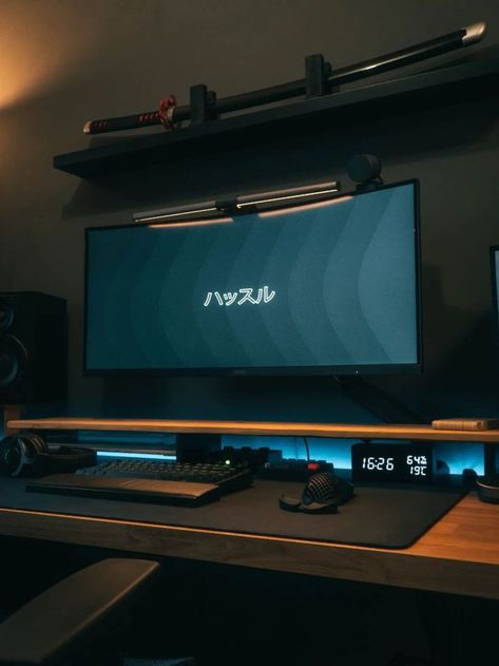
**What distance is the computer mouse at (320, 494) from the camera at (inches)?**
71.0 inches

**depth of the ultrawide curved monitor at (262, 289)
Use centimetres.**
230.3 centimetres

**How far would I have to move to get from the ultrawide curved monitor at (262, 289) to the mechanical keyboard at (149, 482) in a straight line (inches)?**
22.6 inches

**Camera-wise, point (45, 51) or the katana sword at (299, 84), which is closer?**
the katana sword at (299, 84)

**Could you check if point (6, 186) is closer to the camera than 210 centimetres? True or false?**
false

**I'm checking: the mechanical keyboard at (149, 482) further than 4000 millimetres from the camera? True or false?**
false

